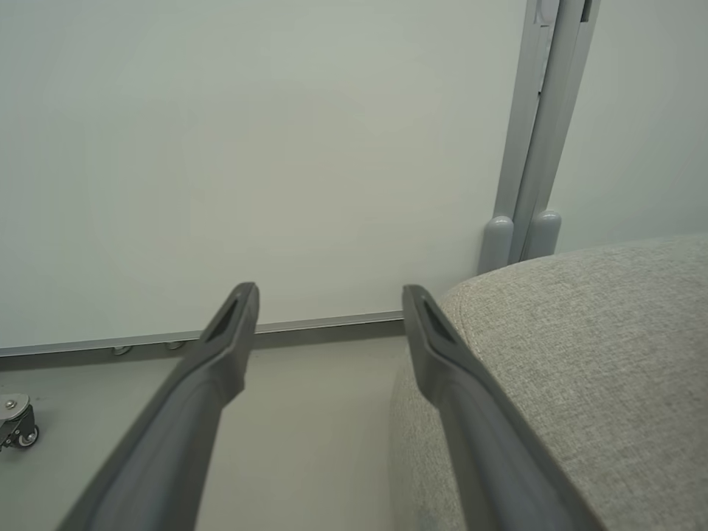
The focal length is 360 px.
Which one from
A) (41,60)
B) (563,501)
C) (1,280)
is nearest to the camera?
(563,501)

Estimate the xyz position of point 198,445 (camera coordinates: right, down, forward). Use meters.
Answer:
(-0.030, 0.035, 0.067)

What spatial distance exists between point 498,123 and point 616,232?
0.264 m

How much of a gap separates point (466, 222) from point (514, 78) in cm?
18.3

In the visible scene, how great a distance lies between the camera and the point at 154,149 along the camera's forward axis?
0.412 metres

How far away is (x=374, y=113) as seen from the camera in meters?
0.423

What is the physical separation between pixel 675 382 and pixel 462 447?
14.7 centimetres

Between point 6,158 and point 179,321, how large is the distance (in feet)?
1.043

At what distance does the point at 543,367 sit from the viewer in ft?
0.611

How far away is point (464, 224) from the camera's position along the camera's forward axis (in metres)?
0.522

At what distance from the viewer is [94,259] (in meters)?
0.484

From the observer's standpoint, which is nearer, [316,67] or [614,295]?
[614,295]

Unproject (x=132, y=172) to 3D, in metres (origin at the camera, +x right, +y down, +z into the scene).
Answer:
(-0.277, -0.116, 0.423)

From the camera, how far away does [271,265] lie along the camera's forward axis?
0.525m

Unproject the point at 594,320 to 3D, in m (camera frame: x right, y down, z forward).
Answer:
(0.125, 0.029, 0.199)

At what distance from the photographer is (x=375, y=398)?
551 mm

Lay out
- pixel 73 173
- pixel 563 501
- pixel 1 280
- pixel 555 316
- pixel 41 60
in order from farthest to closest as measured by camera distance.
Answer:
pixel 1 280
pixel 73 173
pixel 41 60
pixel 555 316
pixel 563 501

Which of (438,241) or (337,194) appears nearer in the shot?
(337,194)

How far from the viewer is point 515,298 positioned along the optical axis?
232mm

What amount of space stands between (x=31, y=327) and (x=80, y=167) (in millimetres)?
326

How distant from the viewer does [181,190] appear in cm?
44.4

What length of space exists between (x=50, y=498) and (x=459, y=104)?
734 mm

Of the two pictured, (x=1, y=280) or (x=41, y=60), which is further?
(x=1, y=280)
